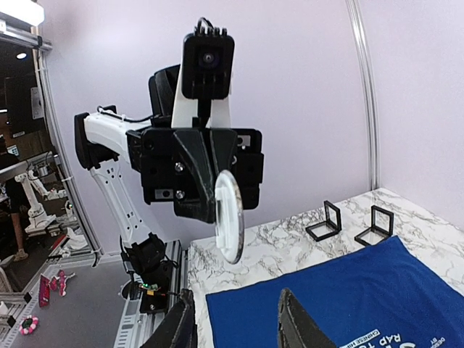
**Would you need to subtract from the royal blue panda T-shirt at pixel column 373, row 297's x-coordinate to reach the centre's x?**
yes

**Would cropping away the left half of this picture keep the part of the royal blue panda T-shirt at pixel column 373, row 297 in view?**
yes

